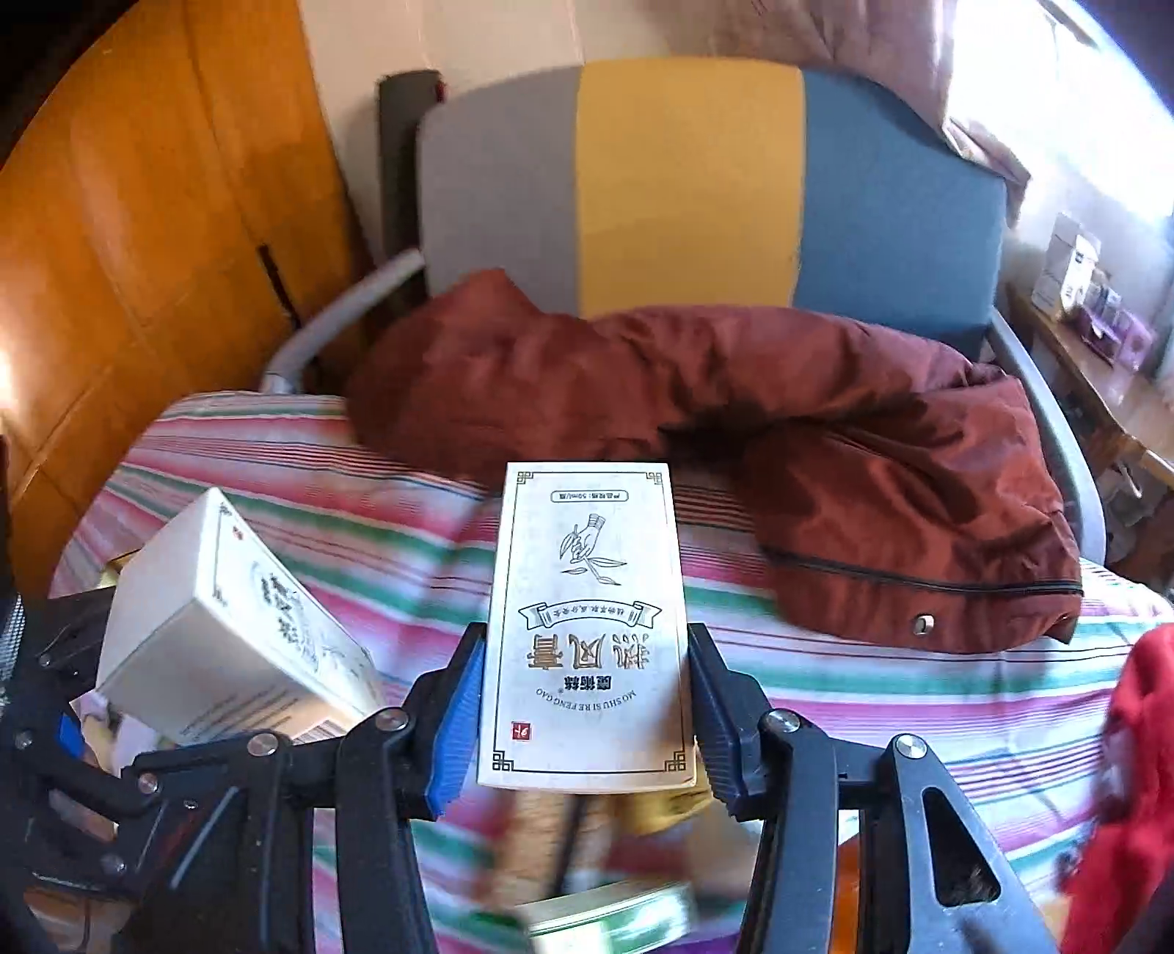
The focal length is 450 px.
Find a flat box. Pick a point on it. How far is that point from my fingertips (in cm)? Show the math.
Where the fingertips would meet: at (588, 639), depth ≈ 12.9 cm
Flat box: at (588, 632), depth ≈ 10.8 cm
Forward = object depth − fingertip depth = 10.8 − 12.9 = -2.1 cm
Right of the fingertips ≈ 0.0 cm
Down from the fingertips ≈ -0.8 cm
Straight-line distance = √(forward² + right² + down²) = √((-2.1)² + 0.0² + (-0.8)²) = 2.2 cm
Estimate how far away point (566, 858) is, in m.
0.168
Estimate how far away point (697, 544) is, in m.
0.286
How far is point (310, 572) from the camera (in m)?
0.301
